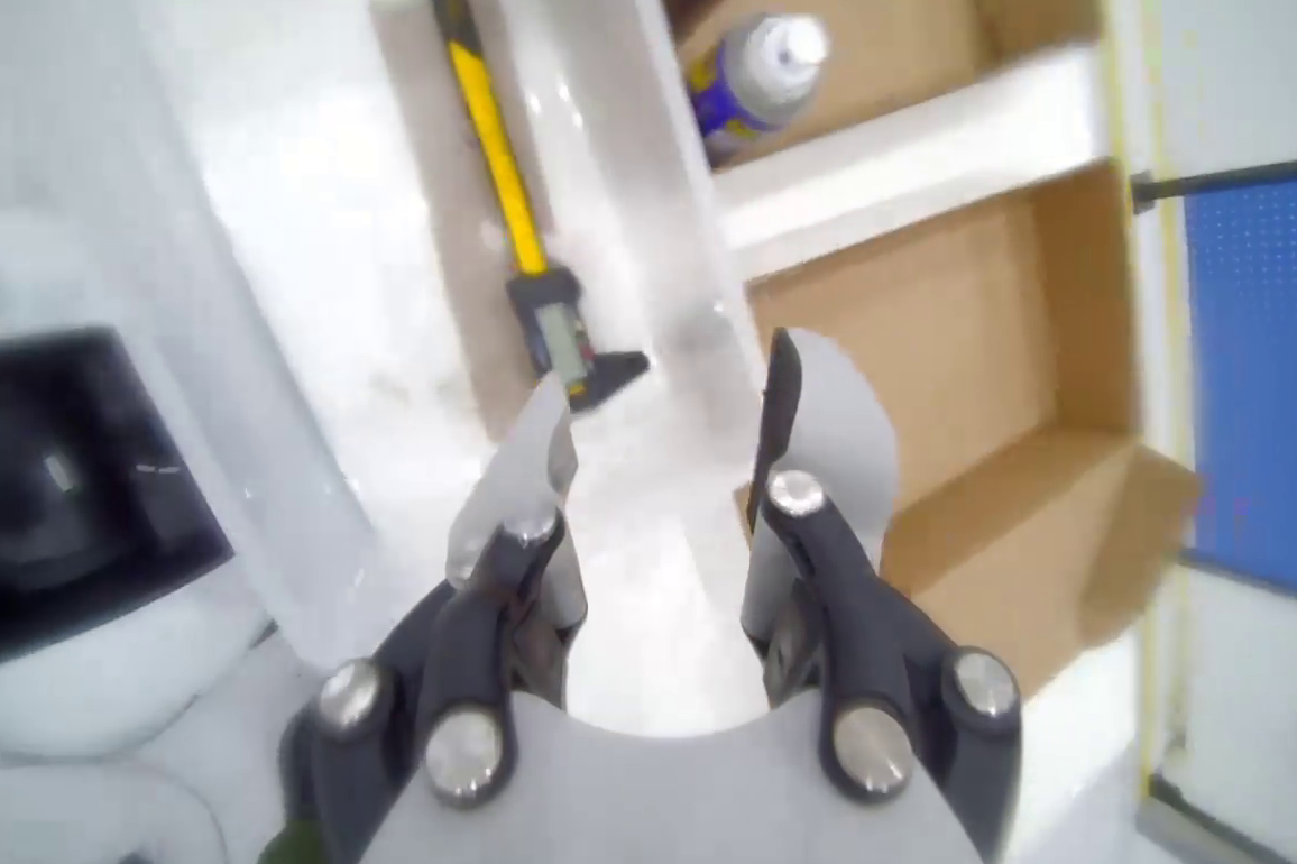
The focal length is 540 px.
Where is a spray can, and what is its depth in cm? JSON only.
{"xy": [753, 84], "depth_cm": 20.5}
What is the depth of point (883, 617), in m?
0.07
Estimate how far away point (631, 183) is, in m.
0.27
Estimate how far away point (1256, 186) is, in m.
1.52
